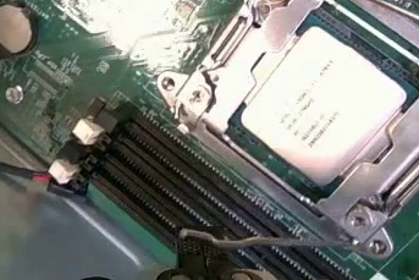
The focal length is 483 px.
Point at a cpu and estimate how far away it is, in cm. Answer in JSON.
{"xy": [323, 102], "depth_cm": 15.6}
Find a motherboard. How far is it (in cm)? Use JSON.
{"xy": [140, 4], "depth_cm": 17.8}
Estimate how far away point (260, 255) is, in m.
0.18
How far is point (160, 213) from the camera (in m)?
0.19
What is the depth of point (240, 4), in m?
0.17
